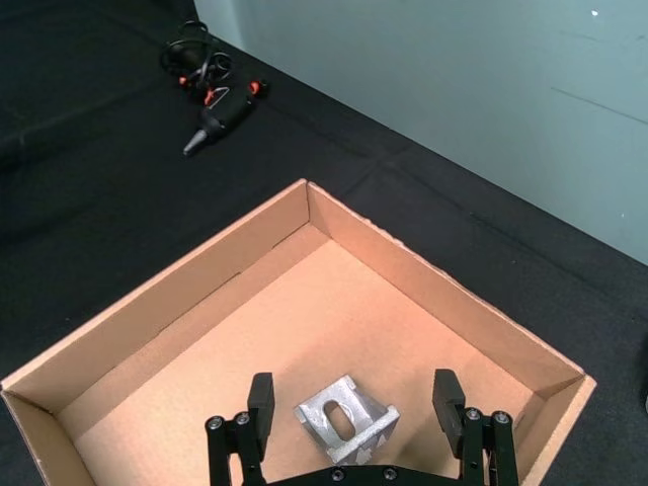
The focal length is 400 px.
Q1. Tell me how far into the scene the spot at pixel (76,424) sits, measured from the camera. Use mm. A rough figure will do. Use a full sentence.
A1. The camera sees the spot at pixel (76,424) at a depth of 212 millimetres.

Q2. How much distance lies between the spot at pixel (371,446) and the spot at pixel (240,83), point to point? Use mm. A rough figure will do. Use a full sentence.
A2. The distance separating the spot at pixel (371,446) and the spot at pixel (240,83) is roughly 333 millimetres.

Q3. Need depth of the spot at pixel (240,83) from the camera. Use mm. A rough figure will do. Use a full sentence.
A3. The depth at the spot at pixel (240,83) is 381 millimetres.

